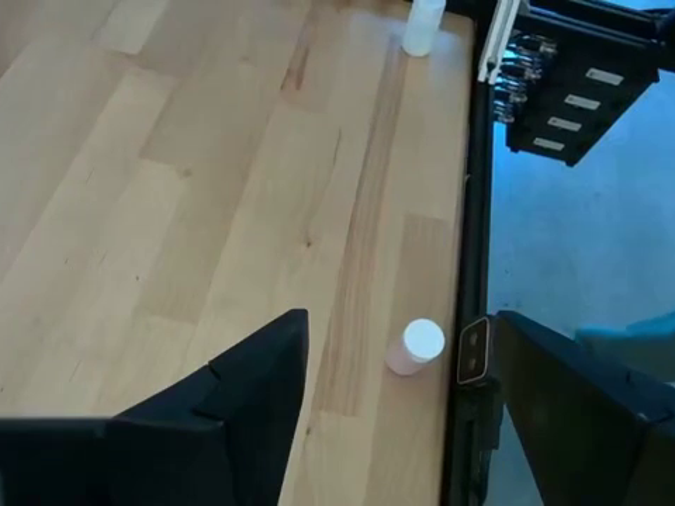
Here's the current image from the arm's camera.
Measured from the camera, the point at (485, 336) is 30 centimeters away.
In this image, the depth of the white-capped bottle at pixel (418, 346) is roughly 28 centimeters.
From the lens, the point at (338, 100) is about 45 centimeters away.
Of the point at (487, 204) and the point at (35, 274), nearest the camera position is the point at (35, 274).
The point at (207, 246) appears at a camera distance of 36 centimeters.
Behind the point at (158, 214), at a greater camera distance, sits the point at (588, 248), by 102 centimeters.
The distance separating the point at (35, 274) and the white-capped bottle at pixel (418, 346) is roughly 28 centimeters.
Measured in 3D, the distance from the point at (207, 246) to the point at (158, 214) is 5 centimeters.
